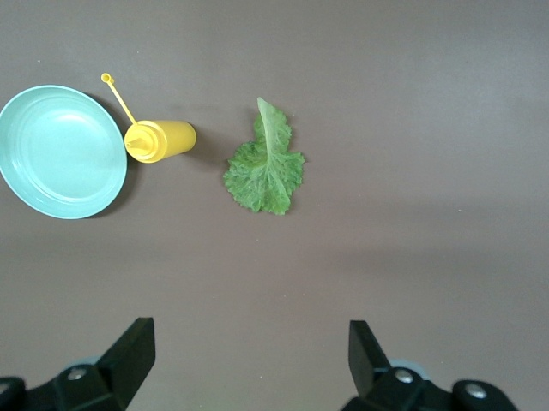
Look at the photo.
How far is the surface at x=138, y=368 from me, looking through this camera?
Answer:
roughly 5.2 in
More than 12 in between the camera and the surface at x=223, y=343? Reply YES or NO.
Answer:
YES
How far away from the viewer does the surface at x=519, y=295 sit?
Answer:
roughly 21.9 in
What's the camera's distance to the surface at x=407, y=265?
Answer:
roughly 21.5 in
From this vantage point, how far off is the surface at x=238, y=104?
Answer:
roughly 19.4 in
